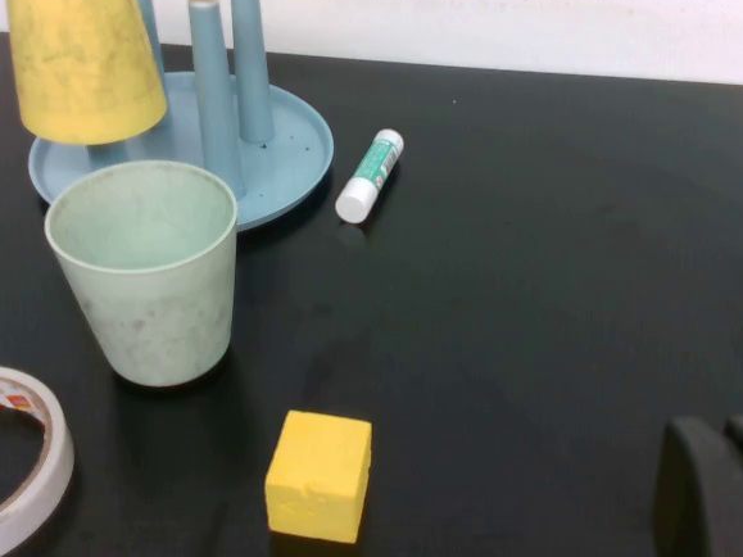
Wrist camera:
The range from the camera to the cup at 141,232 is 352 mm.
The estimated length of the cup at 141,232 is 98 mm.
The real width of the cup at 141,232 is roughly 68 mm.
